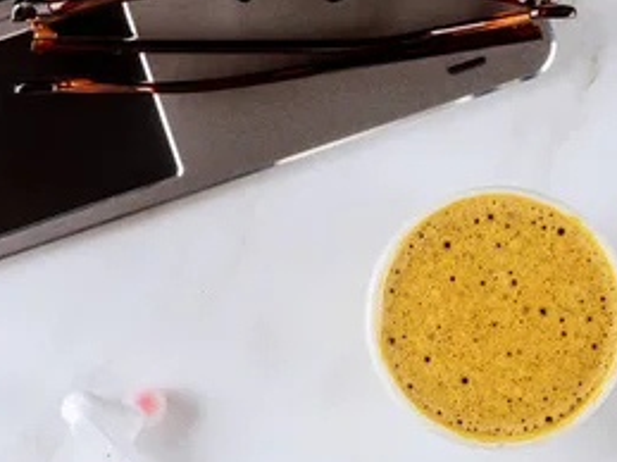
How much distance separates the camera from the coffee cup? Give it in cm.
54.5
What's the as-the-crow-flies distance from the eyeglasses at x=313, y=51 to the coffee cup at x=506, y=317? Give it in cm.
9.1
